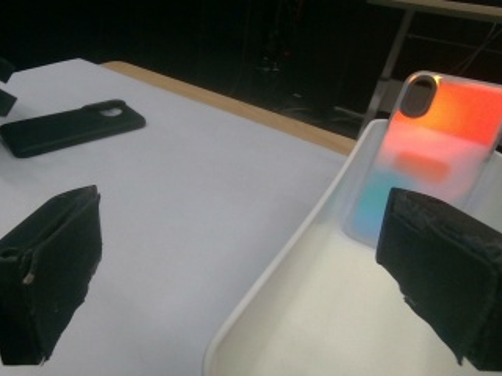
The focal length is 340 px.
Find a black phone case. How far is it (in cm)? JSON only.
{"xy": [40, 135], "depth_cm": 39.0}
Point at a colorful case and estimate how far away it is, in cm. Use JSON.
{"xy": [454, 110], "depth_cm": 25.7}
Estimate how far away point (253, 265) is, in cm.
27.1
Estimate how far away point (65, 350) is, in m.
0.205
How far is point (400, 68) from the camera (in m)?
1.571
